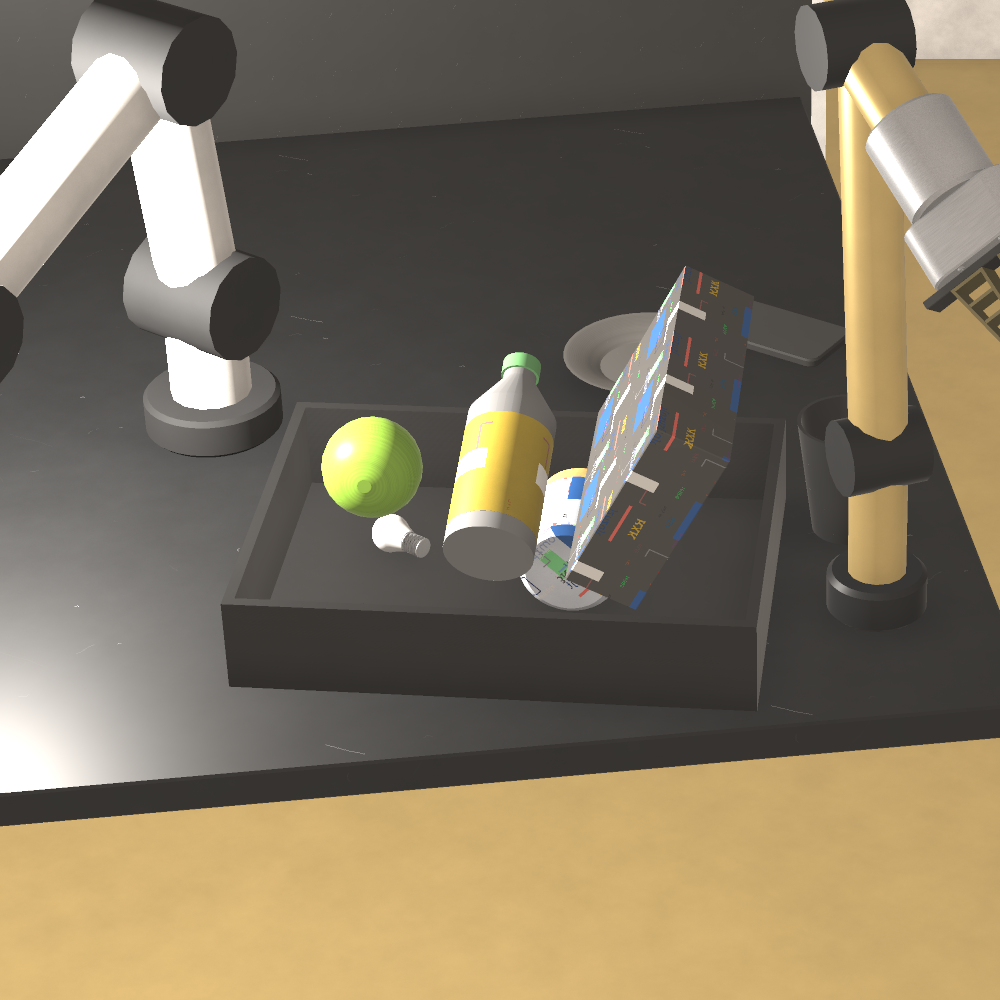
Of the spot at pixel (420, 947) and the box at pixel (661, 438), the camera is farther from the spot at pixel (420, 947).
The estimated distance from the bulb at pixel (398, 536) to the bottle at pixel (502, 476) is 0.16 meters.
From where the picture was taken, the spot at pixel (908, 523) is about 2.76 meters away.
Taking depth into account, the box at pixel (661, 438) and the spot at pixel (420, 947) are 1.13 meters apart.
